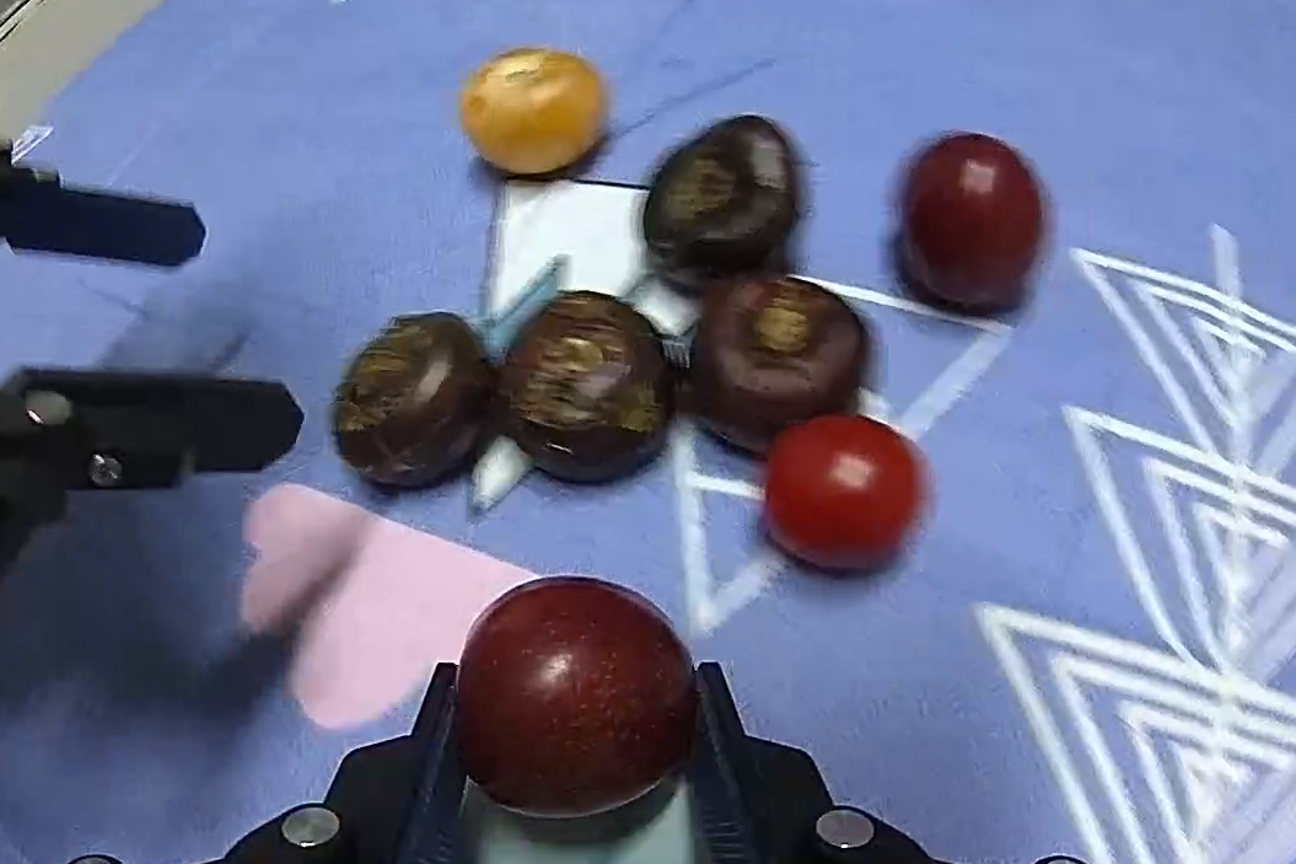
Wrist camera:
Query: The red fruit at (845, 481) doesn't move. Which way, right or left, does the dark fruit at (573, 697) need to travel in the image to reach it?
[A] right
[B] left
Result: [A]
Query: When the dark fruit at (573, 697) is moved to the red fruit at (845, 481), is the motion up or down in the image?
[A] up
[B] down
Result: [A]
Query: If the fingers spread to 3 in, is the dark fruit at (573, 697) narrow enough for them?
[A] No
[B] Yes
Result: [B]
